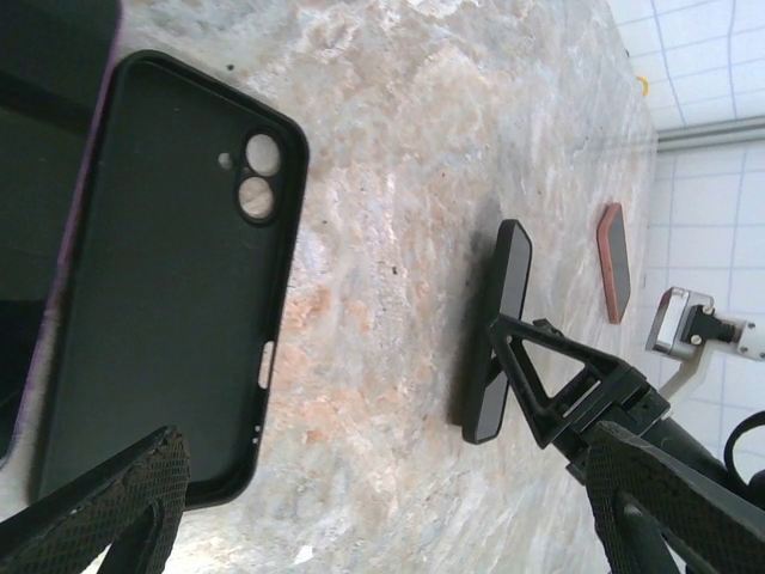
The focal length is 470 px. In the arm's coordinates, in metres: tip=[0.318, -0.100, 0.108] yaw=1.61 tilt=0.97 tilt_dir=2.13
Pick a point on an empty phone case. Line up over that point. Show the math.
Empty phone case: at (167, 299)
Spot straight below the gripper: (159, 378)
Gap right in the picture ~ 0.003 m
Gap up in the picture ~ 0.026 m
Picture right, in the arm's axes = (cos(yaw), sin(yaw)) = (cos(1.61), sin(1.61)) = (-0.039, 0.999)
Picture up, in the arm's axes = (-sin(yaw), cos(yaw)) = (-0.999, -0.039)
Move = gap right * picture right + gap up * picture up = 0.003 * (-0.039, 0.999) + 0.026 * (-0.999, -0.039) = (-0.026, 0.002) m
New position = tip + move = (0.318, -0.100) + (-0.026, 0.002) = (0.292, -0.098) m
Distance to move = sqrt((-0.026)**2 + 0.002**2) = 0.026 m
Lined up already (within 0.02 m)? 0.026 >= 0.02, so no
